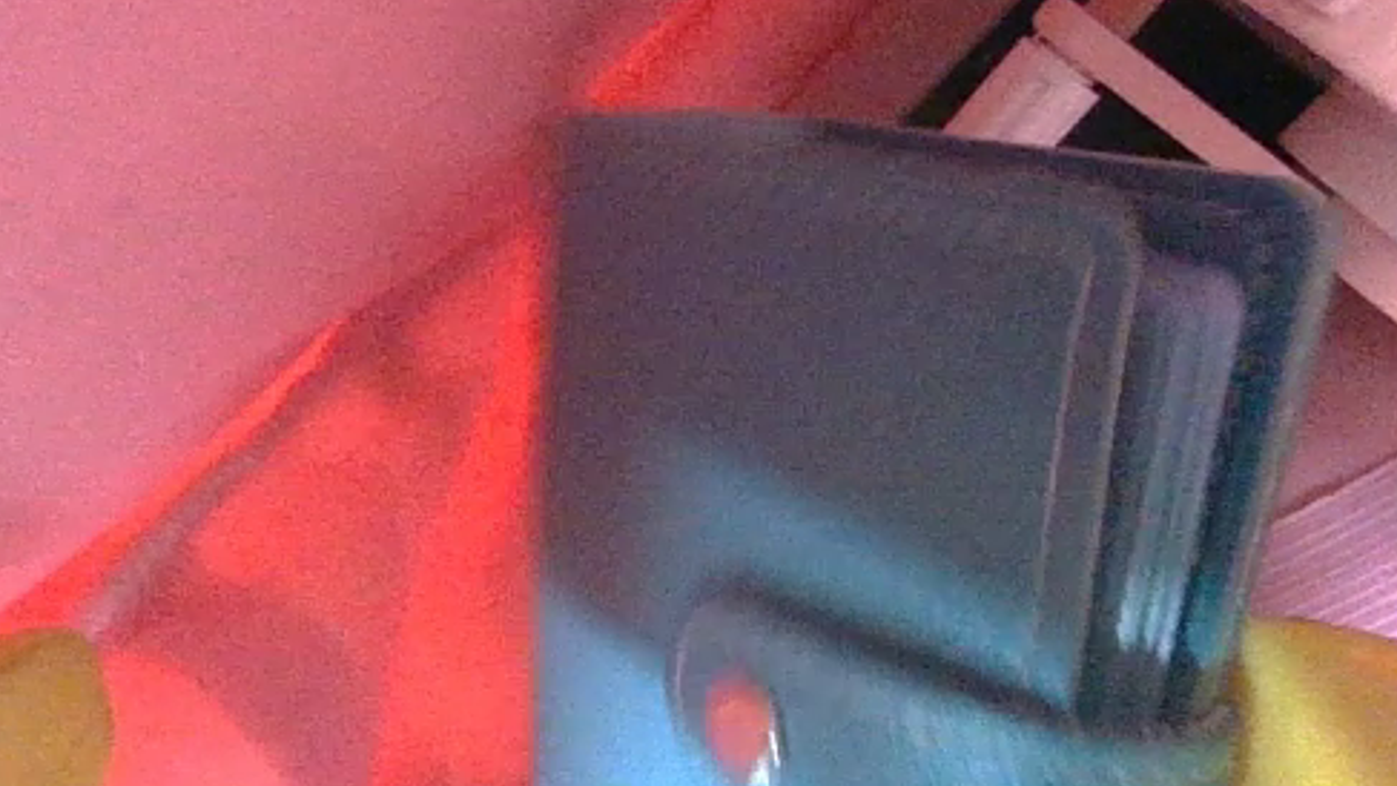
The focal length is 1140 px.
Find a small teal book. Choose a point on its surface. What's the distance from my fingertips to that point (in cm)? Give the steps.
Where the fingertips would meet: pixel (655, 685), depth ≈ 9.3 cm
Small teal book: pixel (919, 457), depth ≈ 7.8 cm
Forward = object depth - fingertip depth = 7.8 - 9.3 = -1.5 cm
Right of the fingertips ≈ 1.8 cm
Down from the fingertips ≈ -2.1 cm
Distance = √(forward² + right² + down²) = √((-1.5)² + 1.8² + (-2.1)²) = 3.1 cm
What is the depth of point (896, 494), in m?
0.079
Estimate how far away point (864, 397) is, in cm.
8.1
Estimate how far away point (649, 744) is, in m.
0.097
